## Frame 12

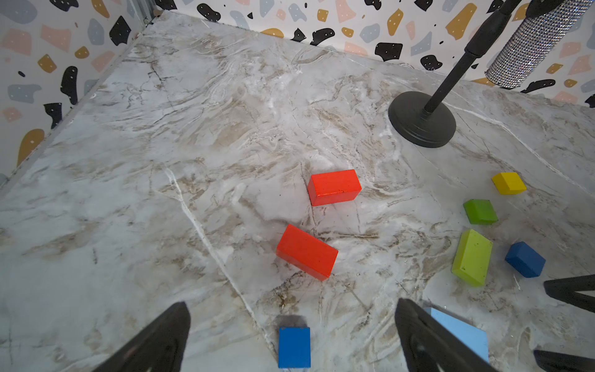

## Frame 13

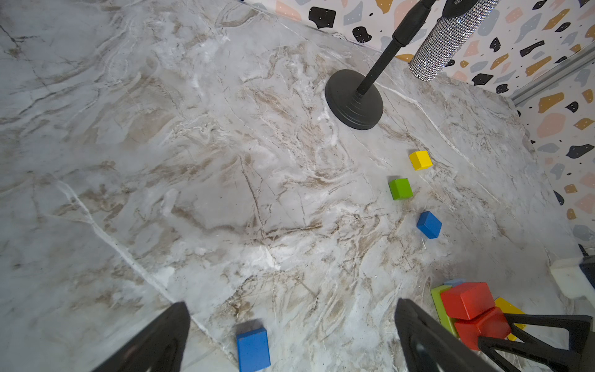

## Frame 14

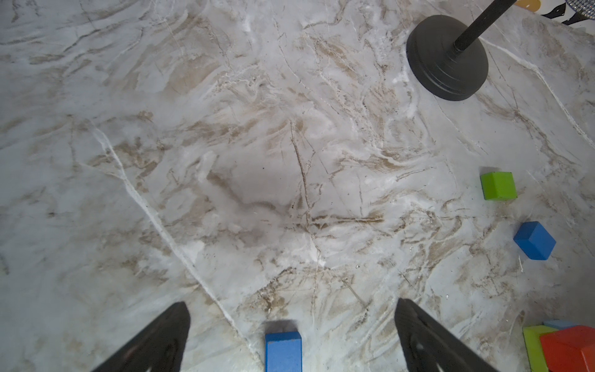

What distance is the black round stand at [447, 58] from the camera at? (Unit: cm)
26.5 centimeters
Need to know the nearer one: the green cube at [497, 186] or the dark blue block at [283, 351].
the dark blue block
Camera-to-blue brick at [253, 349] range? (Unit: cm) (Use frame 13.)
20.5 centimeters
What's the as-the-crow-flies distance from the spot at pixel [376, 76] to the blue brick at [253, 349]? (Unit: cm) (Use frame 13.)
38.2 centimeters
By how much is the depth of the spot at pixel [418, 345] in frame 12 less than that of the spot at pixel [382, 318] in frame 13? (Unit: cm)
19.8 centimeters
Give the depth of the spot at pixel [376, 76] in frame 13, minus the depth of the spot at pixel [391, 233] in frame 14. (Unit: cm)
10.9 centimeters
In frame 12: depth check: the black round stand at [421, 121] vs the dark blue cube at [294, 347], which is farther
the black round stand
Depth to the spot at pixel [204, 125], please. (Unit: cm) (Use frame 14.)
20.8 centimeters
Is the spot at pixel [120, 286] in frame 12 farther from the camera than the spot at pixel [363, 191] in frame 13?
no
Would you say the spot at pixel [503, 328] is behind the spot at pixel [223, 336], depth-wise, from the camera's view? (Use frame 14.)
yes
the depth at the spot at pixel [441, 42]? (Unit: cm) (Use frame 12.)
43.9 centimeters
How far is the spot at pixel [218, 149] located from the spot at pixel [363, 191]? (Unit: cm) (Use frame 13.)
22.1 centimeters
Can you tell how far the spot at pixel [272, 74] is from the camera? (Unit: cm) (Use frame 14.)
23.4 centimeters
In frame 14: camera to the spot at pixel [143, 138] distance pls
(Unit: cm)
19.5 centimeters
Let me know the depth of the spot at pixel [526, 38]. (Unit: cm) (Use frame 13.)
50.0 centimeters
